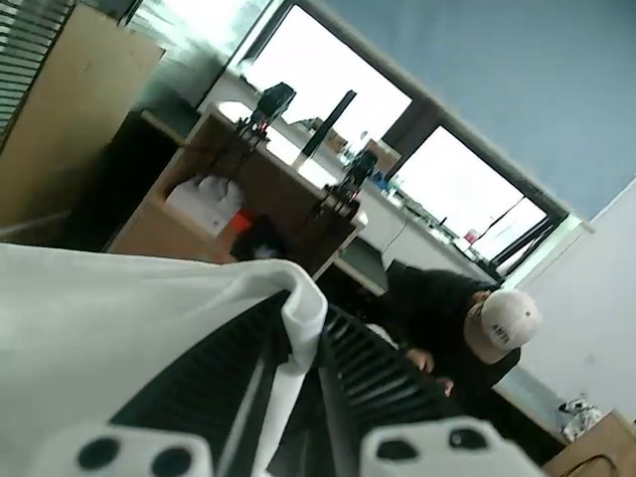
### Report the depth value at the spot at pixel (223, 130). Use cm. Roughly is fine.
Roughly 205 cm.

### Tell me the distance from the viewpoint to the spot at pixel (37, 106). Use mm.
Roughly 1480 mm from the viewpoint.

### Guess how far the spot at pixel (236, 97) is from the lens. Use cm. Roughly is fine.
Approximately 265 cm.

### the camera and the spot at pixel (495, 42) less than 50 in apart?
nope

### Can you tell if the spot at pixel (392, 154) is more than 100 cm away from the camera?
yep

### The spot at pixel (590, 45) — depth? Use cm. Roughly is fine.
Close to 220 cm.

